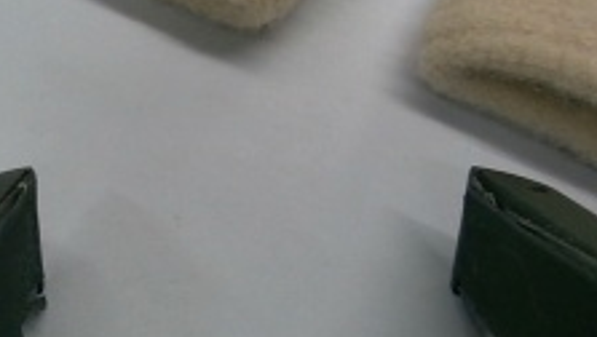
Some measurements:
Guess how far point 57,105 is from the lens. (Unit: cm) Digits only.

11.7

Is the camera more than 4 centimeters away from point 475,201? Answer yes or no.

Yes.

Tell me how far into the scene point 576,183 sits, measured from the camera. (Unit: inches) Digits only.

5.0

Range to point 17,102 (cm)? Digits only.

11.7

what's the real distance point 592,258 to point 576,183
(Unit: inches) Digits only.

2.4

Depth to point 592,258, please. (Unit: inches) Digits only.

2.8

